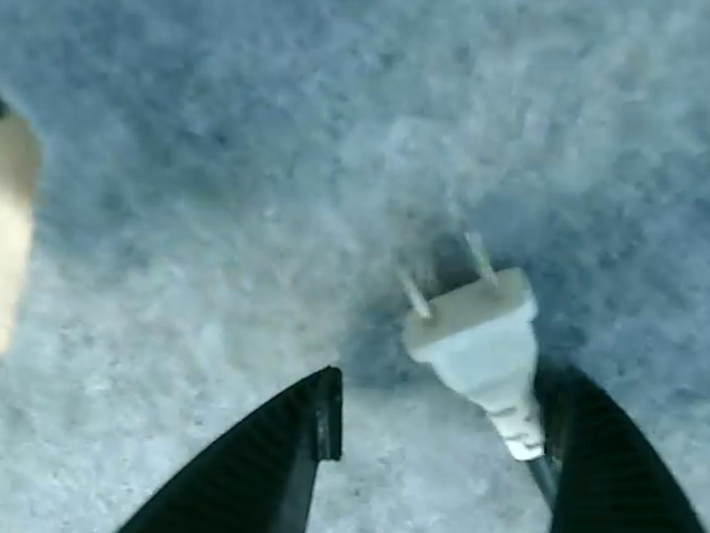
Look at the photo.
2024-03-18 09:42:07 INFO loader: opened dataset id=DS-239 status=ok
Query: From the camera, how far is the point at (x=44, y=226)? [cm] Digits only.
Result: 11.3
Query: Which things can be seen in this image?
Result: White plug, dark cord, two gripper fingers, pale beige object, mottled surface
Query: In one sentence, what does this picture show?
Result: It shows a white two-prong electrical plug near the dark fingers of a gripper, over a mottled blue-grey surface.
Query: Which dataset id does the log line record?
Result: DS-239
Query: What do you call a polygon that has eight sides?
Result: An octagon
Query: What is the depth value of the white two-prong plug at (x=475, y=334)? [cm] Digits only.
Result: 11.0
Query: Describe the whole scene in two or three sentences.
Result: A white two-prong plug on a dark cord is seen against a mottled blue-grey surface. Two dark, ridged gripper fingers reach in from the bottom edge, with the plug's cord near the right one. Part of a pale beige object shows at the left edge.
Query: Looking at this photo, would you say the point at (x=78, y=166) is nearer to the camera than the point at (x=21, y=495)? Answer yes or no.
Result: Yes.
